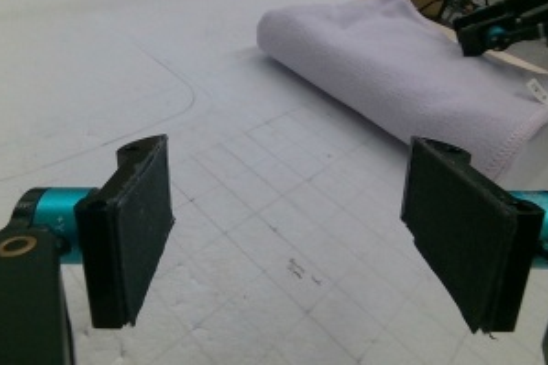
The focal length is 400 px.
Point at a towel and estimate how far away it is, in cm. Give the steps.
Position in the image: (400, 63)
Edge pixels: (282, 9), (535, 133)
Apparent span = sqrt((535 - 282)**2 + (133 - 9)**2) = 282 px
Actual span ~ 17.8 cm
Distance = focal length * actual span / apparent span = 400 * 17.8 / 282 = 25.2 cm
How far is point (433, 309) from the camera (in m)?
0.165
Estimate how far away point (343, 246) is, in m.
0.182
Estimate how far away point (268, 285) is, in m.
0.159
